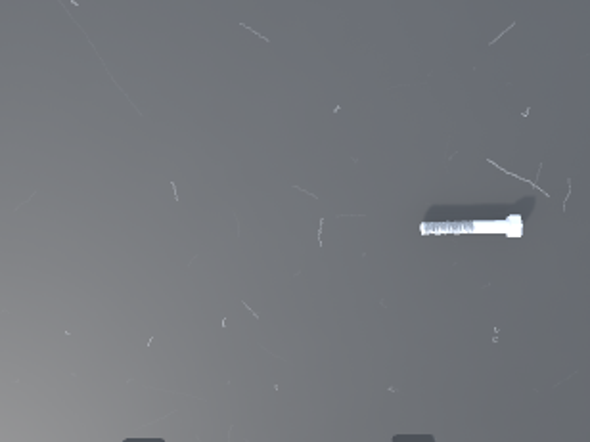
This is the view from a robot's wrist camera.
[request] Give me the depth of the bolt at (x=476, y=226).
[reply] Approximately 36.3 centimetres
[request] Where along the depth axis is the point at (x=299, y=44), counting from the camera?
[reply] Approximately 34.0 centimetres
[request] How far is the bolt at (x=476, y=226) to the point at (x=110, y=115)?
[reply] Approximately 14.4 centimetres
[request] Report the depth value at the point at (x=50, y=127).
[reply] Approximately 34.9 centimetres
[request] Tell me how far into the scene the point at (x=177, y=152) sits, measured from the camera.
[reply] Approximately 35.4 centimetres
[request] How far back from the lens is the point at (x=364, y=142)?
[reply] Approximately 35.5 centimetres
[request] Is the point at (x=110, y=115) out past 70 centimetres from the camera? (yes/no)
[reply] No
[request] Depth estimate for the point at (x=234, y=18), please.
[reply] Approximately 33.6 centimetres
